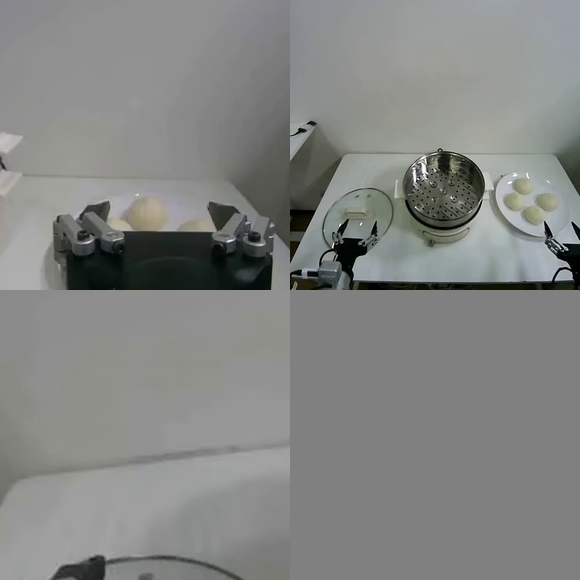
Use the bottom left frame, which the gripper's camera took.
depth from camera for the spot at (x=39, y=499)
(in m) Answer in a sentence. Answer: From the viewpoint of this photo, the spot at (x=39, y=499) is 0.672 m away.
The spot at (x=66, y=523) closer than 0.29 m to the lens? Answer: nope
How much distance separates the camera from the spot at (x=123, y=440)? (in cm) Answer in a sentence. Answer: The range from the camera to the spot at (x=123, y=440) is 72.3 cm.
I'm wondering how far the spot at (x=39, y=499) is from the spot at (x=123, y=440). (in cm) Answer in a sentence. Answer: Going straight from the spot at (x=123, y=440) to the spot at (x=39, y=499) covers 14.5 cm.
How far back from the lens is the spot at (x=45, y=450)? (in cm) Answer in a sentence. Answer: The spot at (x=45, y=450) lies at roughly 73.9 cm from the camera.
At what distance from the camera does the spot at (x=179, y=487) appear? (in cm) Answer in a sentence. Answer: The spot at (x=179, y=487) lies at roughly 63.9 cm from the camera.
